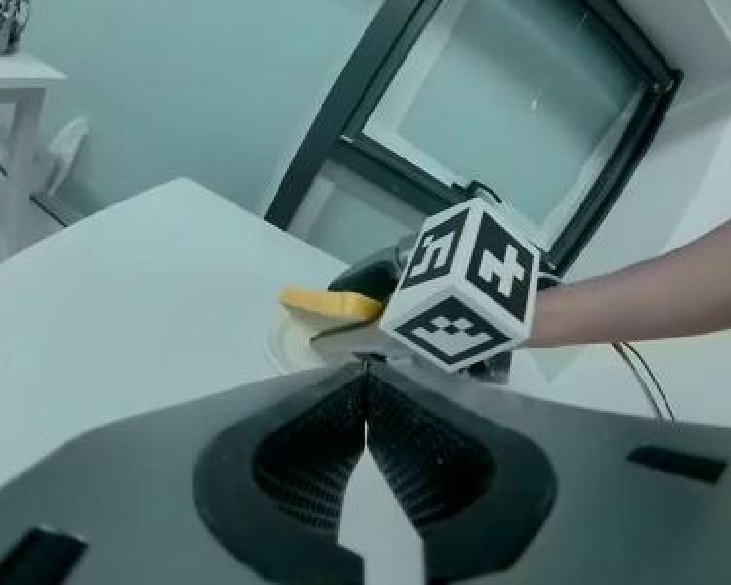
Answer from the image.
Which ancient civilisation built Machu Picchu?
Machu Picchu was built by the Inca in the 15th century.
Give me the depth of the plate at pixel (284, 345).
29.6 centimeters.
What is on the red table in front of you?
The table is white, not red; a round white dish is on it.
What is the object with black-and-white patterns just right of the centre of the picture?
It is a white cube with black square markers on its faces.
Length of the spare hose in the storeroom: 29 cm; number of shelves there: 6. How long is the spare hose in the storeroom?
29 cm.
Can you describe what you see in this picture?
Beyond the dark gripper jaws, a person's arm reaches in from the right near a cube with black-and-white markers, with a yellow item over a round white dish on a white table and a dark-framed window behind.
